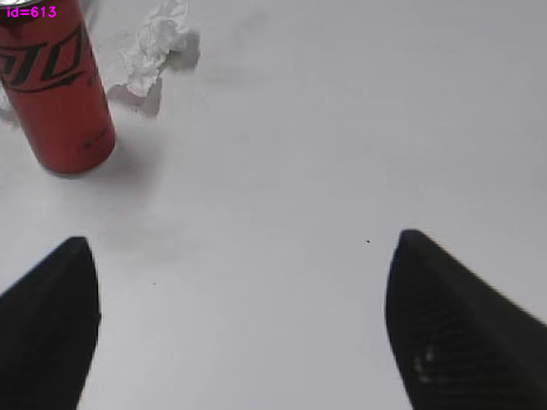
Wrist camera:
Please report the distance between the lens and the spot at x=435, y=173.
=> 394 millimetres from the camera.
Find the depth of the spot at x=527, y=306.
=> That's 343 millimetres.
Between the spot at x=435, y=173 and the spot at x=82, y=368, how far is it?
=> approx 322 millimetres
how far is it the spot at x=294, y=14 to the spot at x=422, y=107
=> Roughly 140 millimetres.
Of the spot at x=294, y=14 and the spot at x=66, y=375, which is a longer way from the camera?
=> The spot at x=294, y=14 is more distant.
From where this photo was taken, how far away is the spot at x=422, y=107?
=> It's roughly 428 millimetres from the lens.
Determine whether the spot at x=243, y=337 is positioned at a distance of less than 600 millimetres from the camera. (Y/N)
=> Y
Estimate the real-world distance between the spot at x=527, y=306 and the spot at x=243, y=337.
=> Looks like 163 millimetres.
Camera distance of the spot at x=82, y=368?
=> Roughly 112 millimetres from the viewpoint.
